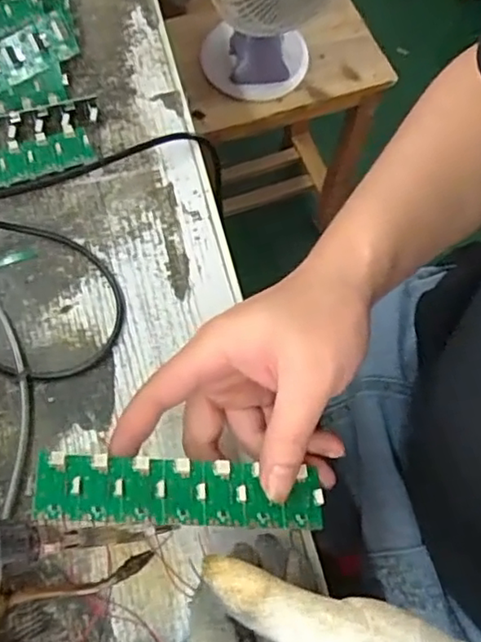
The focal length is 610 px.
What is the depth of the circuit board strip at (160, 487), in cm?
29.2
